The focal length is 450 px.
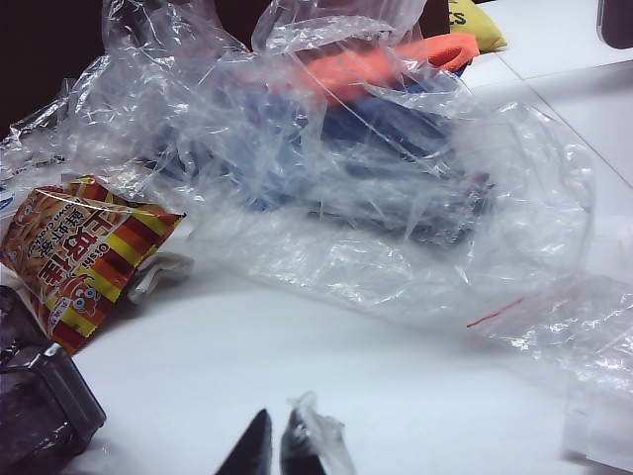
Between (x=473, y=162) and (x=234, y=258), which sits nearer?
(x=473, y=162)

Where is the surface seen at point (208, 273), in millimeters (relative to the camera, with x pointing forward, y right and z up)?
(414, -105, -35)

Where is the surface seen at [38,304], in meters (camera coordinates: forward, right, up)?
(0.377, -0.237, -0.057)

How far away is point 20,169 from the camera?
540 millimetres

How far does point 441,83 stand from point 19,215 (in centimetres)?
39.1

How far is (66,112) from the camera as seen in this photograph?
52.3cm

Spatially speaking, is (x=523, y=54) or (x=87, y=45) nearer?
(x=87, y=45)

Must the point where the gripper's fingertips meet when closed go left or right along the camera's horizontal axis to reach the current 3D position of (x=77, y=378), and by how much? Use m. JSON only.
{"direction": "left", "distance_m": 0.123}

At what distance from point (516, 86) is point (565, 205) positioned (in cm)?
43.7

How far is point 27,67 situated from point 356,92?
0.63m

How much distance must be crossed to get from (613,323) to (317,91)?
0.770 ft

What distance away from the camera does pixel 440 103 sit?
294mm

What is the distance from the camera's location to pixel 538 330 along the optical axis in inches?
10.95

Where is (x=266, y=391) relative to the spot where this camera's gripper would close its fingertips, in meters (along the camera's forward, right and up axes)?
(0.188, -0.026, -0.061)

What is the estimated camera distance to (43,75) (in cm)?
69.7

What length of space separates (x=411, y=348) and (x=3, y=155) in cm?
53.9

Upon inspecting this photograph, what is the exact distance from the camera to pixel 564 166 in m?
0.28

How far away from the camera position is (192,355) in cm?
32.6

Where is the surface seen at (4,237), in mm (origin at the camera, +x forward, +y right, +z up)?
(429, -302, -1)

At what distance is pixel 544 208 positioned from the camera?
292 mm

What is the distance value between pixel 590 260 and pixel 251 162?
26.6 centimetres

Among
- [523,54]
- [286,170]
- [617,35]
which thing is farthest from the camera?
[523,54]

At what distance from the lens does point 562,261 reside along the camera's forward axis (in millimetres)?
302

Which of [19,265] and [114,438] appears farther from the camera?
[19,265]

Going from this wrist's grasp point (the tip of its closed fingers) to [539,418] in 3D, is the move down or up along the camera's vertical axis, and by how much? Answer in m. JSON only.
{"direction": "down", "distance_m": 0.056}

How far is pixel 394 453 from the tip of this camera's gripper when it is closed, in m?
0.16

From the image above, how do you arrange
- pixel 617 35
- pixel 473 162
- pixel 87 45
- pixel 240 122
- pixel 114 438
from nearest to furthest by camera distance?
pixel 114 438, pixel 473 162, pixel 240 122, pixel 617 35, pixel 87 45
